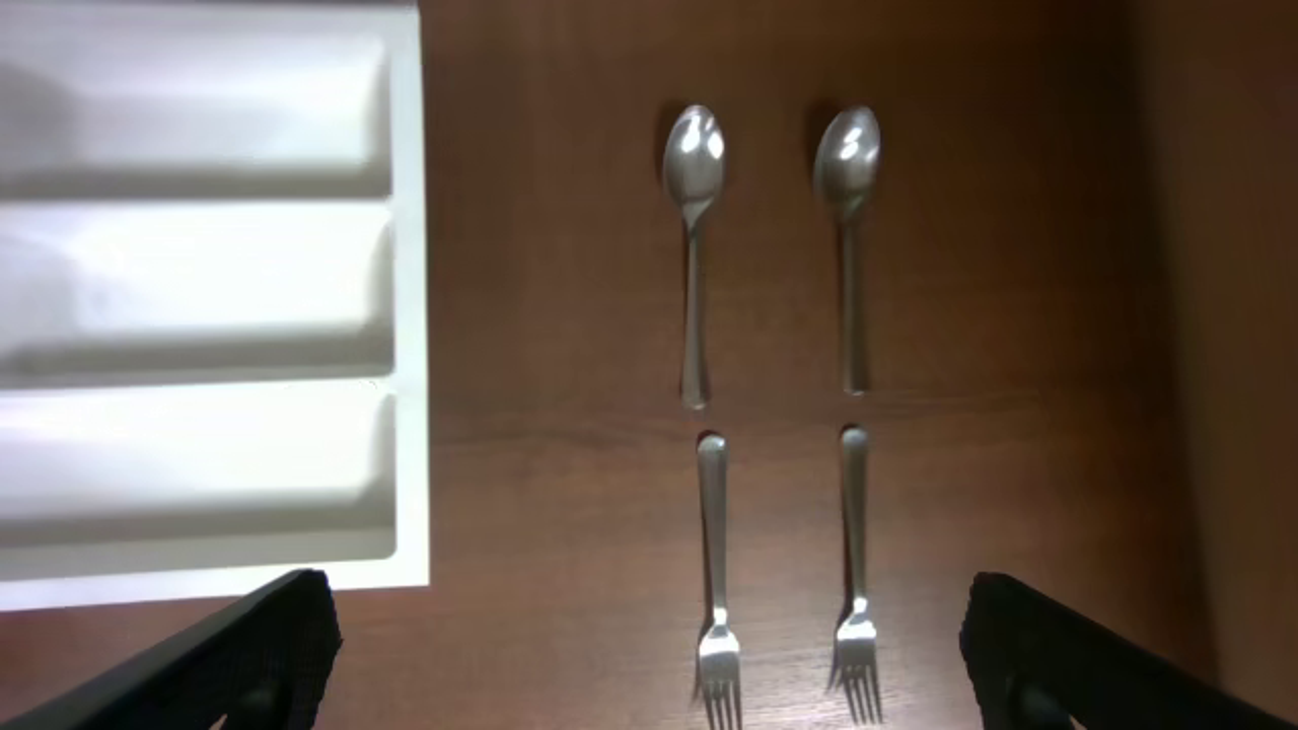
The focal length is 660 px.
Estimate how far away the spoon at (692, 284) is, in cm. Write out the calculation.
True size ~ 20.0 cm
Edge pixels: (692, 106), (692, 408)
Size in the image = 408 - 106 = 302 px
Depth = focal length * true size / size in the image = 660 * 20.0 / 302 = 43.7 cm
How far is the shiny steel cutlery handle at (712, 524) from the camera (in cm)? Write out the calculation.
True size ~ 11.6 cm
Edge pixels: (712, 434), (712, 611)
Size in the image = 611 - 434 = 177 px
Depth = focal length * true size / size in the image = 660 * 11.6 / 177 = 43.3 cm
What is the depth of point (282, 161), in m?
0.42
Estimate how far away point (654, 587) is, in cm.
42.9
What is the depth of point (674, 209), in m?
0.45
